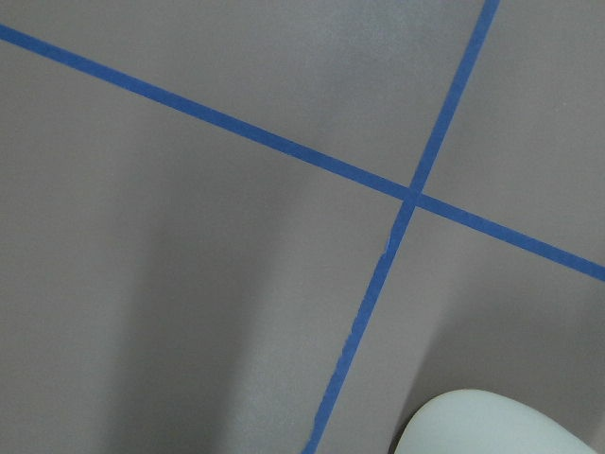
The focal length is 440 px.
pixel (206, 347) distance from lens (millimeters) = 335
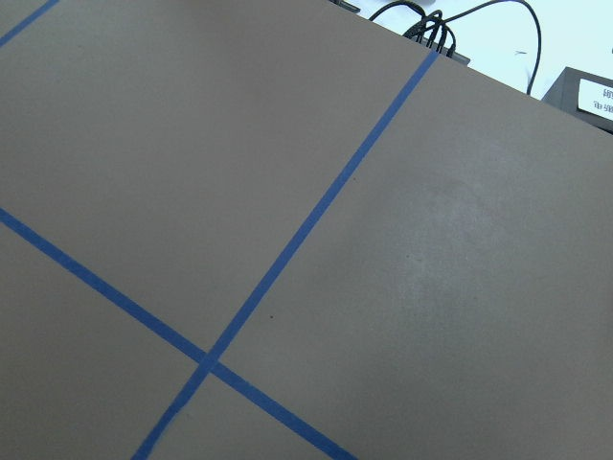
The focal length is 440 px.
pixel (207, 196) distance from lens (millimeters) = 410
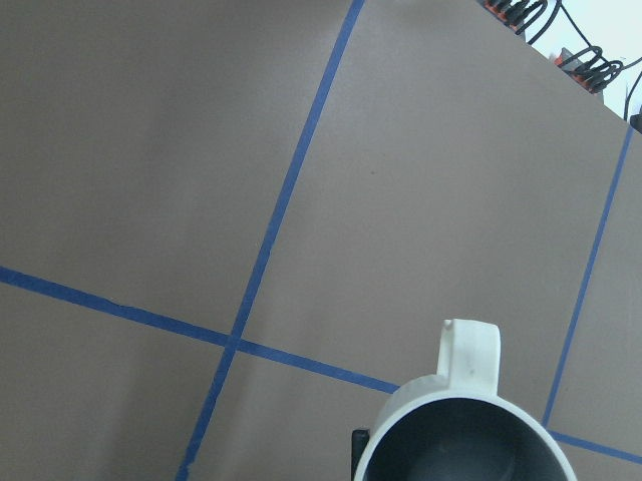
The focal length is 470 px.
pixel (293, 64) distance from lens (millimeters) = 403
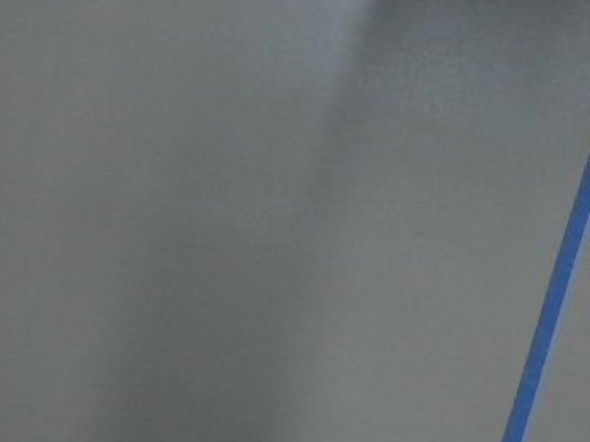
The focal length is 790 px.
pixel (510, 427) distance from lens (millimeters) = 400
